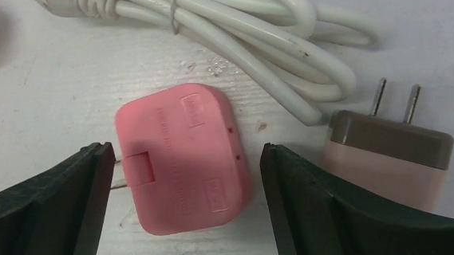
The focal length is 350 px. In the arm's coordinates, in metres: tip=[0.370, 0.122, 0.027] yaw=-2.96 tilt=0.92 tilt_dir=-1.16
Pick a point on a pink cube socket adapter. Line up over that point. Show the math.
Pink cube socket adapter: pixel (184, 164)
Where the gripper would land: (191, 148)
Error right in the picture ≈ -0.003 m
Error up in the picture ≈ -0.008 m
Picture right, in the arm's axes = (cos(yaw), sin(yaw)) = (cos(-2.96), sin(-2.96)) = (-0.984, -0.181)
Picture up, in the arm's axes = (-sin(yaw), cos(yaw)) = (0.181, -0.984)
Move = error right × picture right + error up × picture up = -0.003 × (-0.984, -0.181) + (-0.008) × (0.181, -0.984) = (0.002, 0.008) m
Goal = tip + move = (0.370, 0.122) + (0.002, 0.008) = (0.372, 0.130) m
Distance to move = √(0.002² + 0.008²) = 0.008 m
Already lined up (within 0.02 m)? 0.008 < 0.02, so yes
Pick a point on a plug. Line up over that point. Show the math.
Plug: pixel (388, 155)
Where the gripper would land: (191, 148)
Error right in the picture ≈ 0.078 m
Error up in the picture ≈ 0.001 m
Picture right, in the arm's axes = (cos(yaw), sin(yaw)) = (cos(-2.96), sin(-2.96)) = (-0.984, -0.181)
Picture up, in the arm's axes = (-sin(yaw), cos(yaw)) = (0.181, -0.984)
Move = error right × picture right + error up × picture up = 0.078 × (-0.984, -0.181) + 0.001 × (0.181, -0.984) = (-0.077, -0.015) m
Goal = tip + move = (0.370, 0.122) + (-0.077, -0.015) = (0.293, 0.107) m
Distance to move = √((-0.077)² + (-0.015)²) = 0.078 m
Already lined up (within 0.02 m)? 0.078 ≥ 0.02, so no
